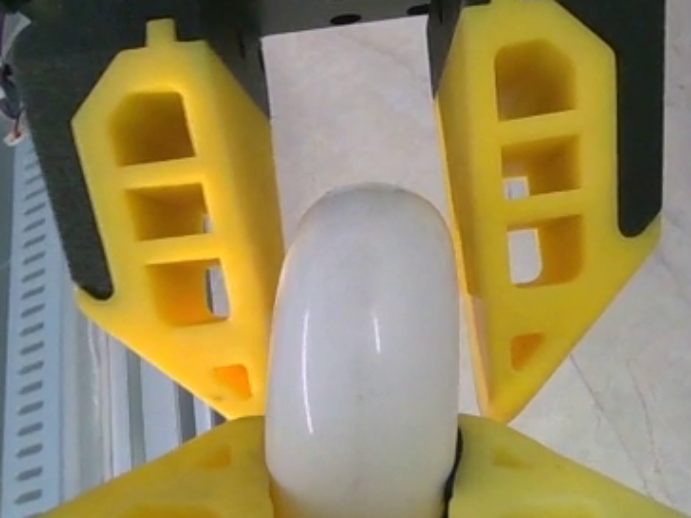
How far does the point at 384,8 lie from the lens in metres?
0.14

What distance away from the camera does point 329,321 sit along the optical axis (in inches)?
2.92

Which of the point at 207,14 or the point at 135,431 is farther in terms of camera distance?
the point at 135,431

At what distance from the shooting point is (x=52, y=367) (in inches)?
15.83

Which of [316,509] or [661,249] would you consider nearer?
[316,509]

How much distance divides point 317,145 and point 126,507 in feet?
1.01

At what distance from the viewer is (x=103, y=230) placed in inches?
3.96

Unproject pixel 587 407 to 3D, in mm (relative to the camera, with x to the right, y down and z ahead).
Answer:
(89, 54, 280)

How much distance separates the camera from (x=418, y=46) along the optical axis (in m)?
0.36

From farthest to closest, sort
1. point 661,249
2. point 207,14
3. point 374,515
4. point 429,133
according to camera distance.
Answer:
point 429,133 → point 661,249 → point 207,14 → point 374,515

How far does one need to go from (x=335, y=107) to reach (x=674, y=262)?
0.580 feet

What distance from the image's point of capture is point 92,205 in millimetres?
100

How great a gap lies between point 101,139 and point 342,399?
48 millimetres

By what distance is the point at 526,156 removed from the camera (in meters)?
0.10

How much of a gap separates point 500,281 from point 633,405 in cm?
19.6

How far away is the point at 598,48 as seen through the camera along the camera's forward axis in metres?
0.09

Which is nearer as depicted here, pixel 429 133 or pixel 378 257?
pixel 378 257

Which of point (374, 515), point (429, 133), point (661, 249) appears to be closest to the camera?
point (374, 515)

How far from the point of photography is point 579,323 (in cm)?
10.5

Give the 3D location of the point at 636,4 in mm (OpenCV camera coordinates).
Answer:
(36, -31, 89)

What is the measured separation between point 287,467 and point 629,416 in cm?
22.7

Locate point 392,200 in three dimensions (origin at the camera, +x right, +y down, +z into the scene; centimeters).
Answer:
(0.5, -0.7, 8.1)
